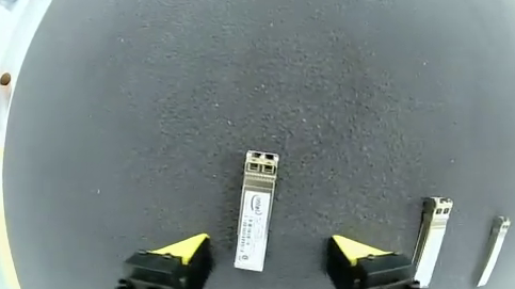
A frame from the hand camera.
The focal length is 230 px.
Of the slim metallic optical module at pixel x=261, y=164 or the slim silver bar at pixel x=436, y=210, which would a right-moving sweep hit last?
The slim silver bar.

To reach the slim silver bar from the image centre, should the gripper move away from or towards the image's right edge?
Towards.

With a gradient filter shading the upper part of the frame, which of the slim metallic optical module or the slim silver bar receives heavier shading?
The slim metallic optical module.

